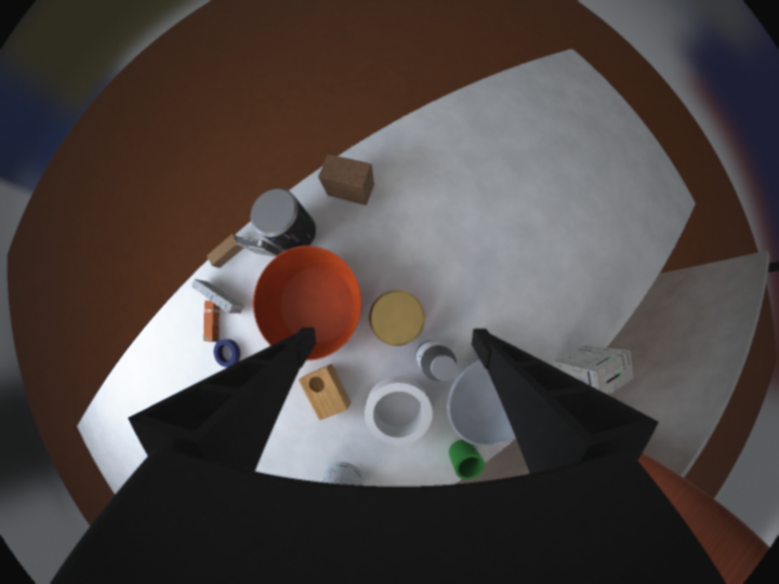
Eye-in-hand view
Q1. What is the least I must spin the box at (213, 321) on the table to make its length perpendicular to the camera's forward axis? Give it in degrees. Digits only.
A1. 88

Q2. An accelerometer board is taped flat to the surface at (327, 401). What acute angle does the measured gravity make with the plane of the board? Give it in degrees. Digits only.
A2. 90

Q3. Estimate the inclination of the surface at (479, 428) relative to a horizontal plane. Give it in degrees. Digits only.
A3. 38

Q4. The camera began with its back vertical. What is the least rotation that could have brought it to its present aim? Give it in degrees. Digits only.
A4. 85

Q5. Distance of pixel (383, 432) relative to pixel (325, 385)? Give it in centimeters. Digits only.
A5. 11.5

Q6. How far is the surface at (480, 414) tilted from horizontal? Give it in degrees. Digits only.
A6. 1

